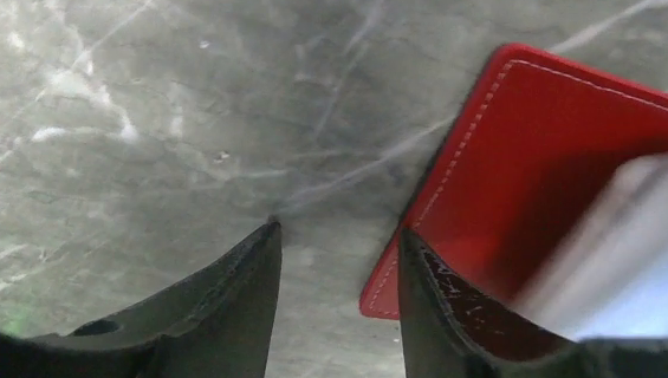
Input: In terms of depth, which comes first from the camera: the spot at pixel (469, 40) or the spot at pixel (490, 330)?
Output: The spot at pixel (490, 330)
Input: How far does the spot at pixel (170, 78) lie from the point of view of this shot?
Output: 5 inches
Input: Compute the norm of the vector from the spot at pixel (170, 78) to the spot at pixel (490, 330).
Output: 3 inches
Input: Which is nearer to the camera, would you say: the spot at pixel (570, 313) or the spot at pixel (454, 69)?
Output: The spot at pixel (454, 69)
